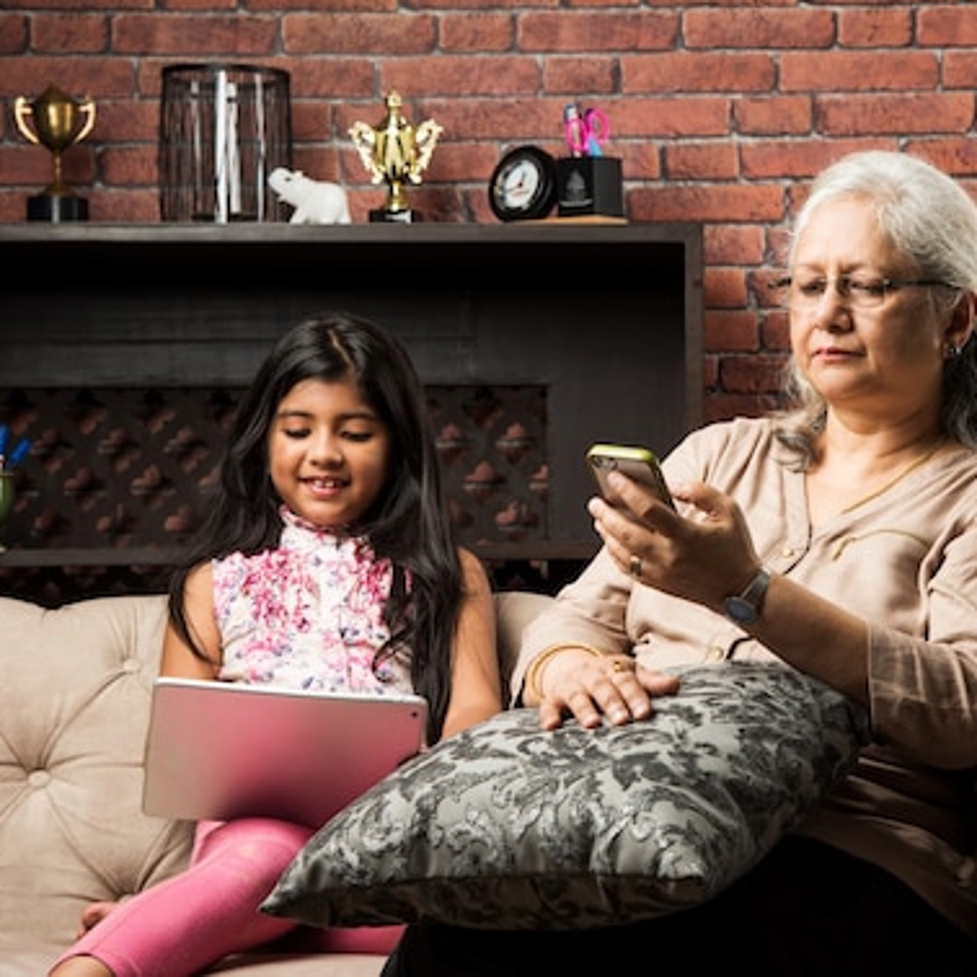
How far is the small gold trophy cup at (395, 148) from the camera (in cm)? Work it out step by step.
Edges: (395, 91), (395, 222)
Physical size ≈ 22.0 cm
Size in pixels = 222 - 91 = 131 px
Focal length ≈ 1870 px
Depth = focal length · physical size / size in pixels = 1870 · 22.0 / 131 = 314.0 cm
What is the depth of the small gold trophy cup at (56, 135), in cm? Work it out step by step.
Edges: (52, 86), (52, 223)
Physical size ≈ 23.1 cm
Size in pixels = 223 - 86 = 137 px
Depth = focal length · physical size / size in pixels = 1870 · 23.1 / 137 = 315.3 cm
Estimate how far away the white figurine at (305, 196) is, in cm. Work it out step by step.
Edges: (271, 192), (346, 192)
Physical size ≈ 12.3 cm
Size in pixels = 346 - 271 = 75 px
Depth = focal length · physical size / size in pixels = 1870 · 12.3 / 75 = 306.7 cm
